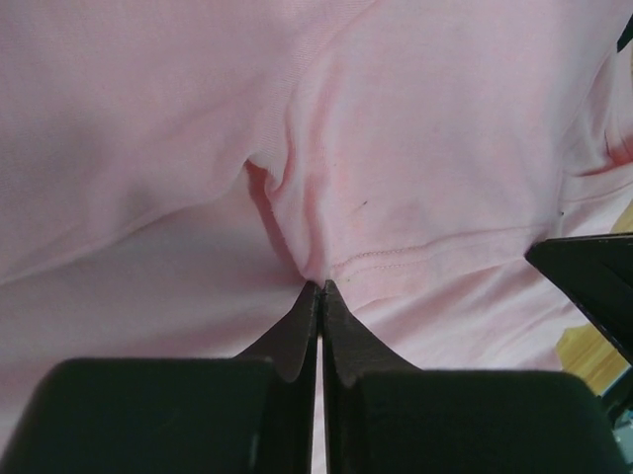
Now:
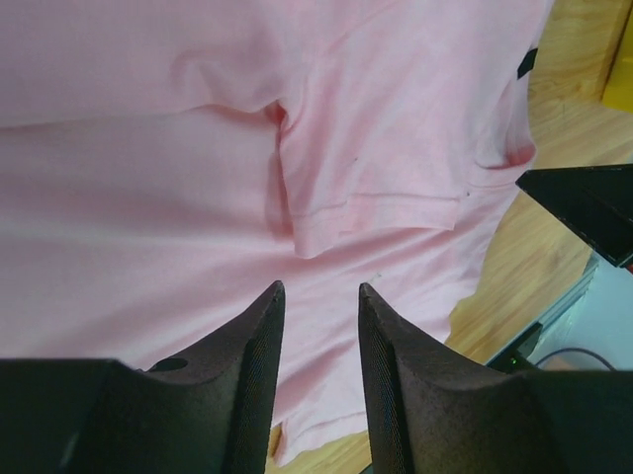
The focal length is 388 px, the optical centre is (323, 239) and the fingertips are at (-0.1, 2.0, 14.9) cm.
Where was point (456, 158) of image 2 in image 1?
[537, 174]
